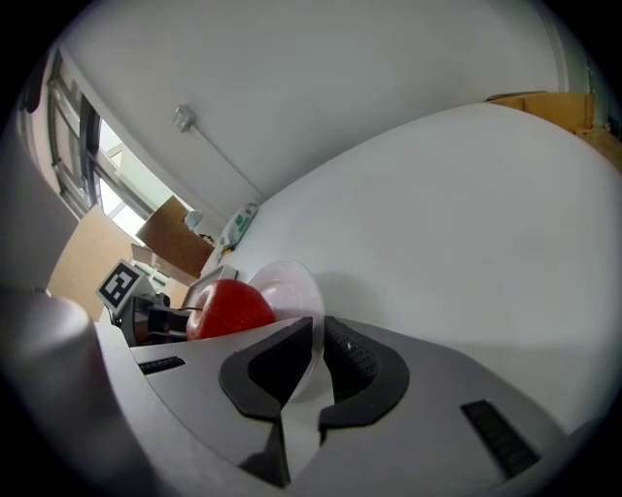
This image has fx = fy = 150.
1. Which one is closer up, the spot at pixel (358, 284) or the spot at pixel (188, 177)?
the spot at pixel (358, 284)
2. Which one is closer up, the spot at pixel (236, 127) or the spot at pixel (182, 286)?
the spot at pixel (236, 127)
3. Which one is closer up, the spot at pixel (408, 184) or the spot at pixel (349, 357)?
the spot at pixel (349, 357)
